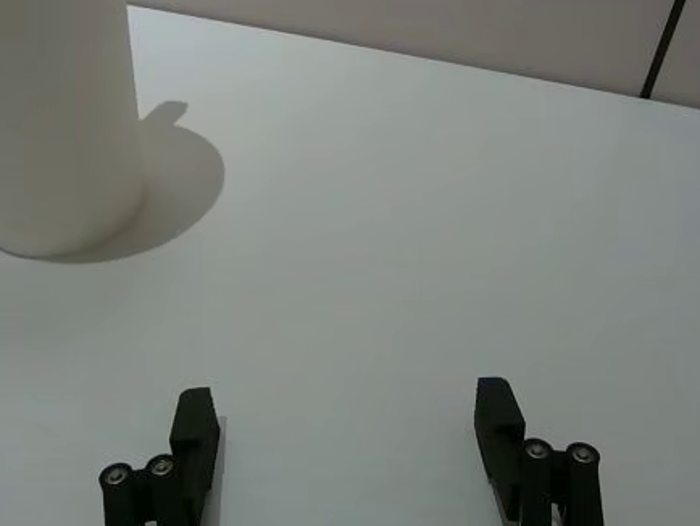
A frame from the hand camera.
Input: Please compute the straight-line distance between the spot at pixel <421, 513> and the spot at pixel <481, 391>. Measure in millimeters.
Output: Roughly 37 millimeters.
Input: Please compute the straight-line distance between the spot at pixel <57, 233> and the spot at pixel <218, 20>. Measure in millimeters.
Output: Roughly 211 millimeters.
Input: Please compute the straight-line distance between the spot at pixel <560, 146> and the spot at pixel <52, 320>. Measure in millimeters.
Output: Roughly 230 millimeters.
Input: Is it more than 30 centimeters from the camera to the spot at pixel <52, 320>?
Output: no
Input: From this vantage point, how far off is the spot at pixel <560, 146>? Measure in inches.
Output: It's roughly 11.8 inches from the lens.
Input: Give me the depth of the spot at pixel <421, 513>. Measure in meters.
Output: Looks like 0.173 meters.
